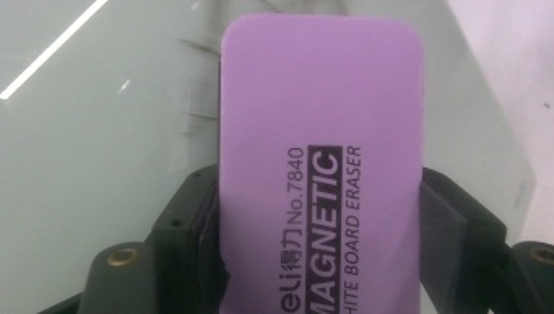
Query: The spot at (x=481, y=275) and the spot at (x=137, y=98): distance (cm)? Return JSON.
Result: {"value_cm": 10.4}
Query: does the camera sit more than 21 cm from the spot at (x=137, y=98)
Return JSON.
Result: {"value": false}
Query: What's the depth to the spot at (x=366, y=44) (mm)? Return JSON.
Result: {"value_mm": 88}
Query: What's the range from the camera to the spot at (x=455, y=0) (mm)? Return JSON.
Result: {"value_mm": 399}
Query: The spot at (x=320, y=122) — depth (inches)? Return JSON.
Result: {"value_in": 3.4}
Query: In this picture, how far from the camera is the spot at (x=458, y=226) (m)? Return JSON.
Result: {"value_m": 0.070}
